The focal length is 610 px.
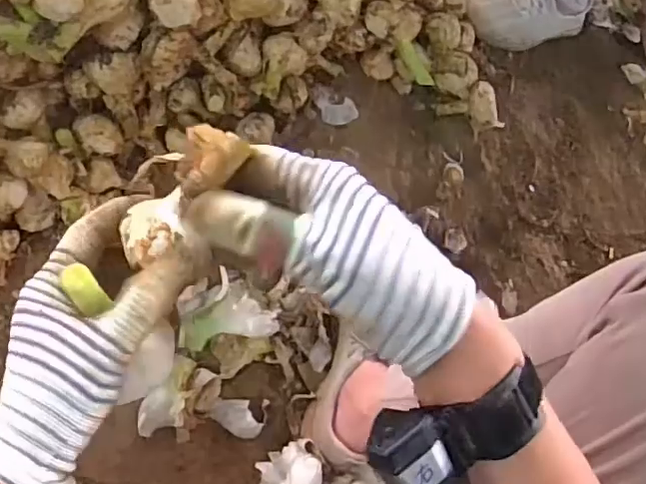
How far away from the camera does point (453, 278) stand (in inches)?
11.26

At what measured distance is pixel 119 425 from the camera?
0.66m

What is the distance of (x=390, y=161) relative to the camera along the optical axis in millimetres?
766

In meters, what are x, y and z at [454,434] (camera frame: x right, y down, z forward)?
(0.071, 0.090, 0.296)

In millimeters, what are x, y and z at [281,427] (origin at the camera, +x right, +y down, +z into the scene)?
(-44, 213, 690)

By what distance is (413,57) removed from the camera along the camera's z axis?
74.0 cm

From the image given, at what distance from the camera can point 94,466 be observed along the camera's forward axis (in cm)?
65.1

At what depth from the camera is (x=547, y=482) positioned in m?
0.28

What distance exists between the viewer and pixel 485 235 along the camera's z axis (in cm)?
79.0

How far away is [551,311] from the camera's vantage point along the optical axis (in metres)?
0.46

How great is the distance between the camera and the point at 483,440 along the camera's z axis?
0.29 m
